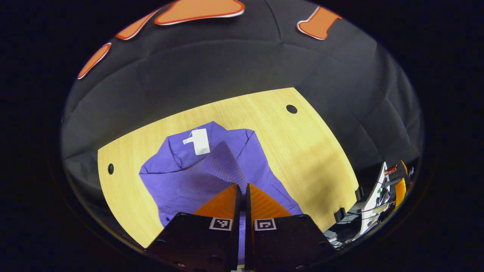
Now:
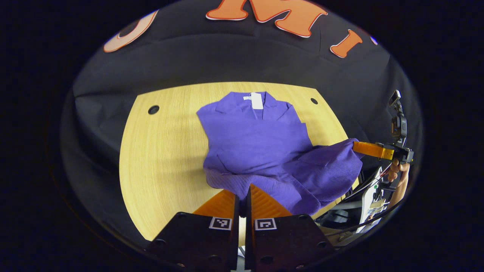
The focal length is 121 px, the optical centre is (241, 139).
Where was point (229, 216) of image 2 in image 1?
on the gripper
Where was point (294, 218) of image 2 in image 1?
on the gripper
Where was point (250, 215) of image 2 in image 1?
on the gripper
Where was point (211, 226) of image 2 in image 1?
on the gripper
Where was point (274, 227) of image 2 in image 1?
on the gripper
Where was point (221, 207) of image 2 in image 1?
on the gripper
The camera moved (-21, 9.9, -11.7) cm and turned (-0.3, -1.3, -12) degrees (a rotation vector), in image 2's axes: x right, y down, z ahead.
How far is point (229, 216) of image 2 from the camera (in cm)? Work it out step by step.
In image 1: it moves with the camera, so can't triangulate
Depth by eye ≈ 7.9 cm
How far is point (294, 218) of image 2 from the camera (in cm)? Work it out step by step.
In image 1: it moves with the camera, so can't triangulate
Depth by eye ≈ 6.5 cm
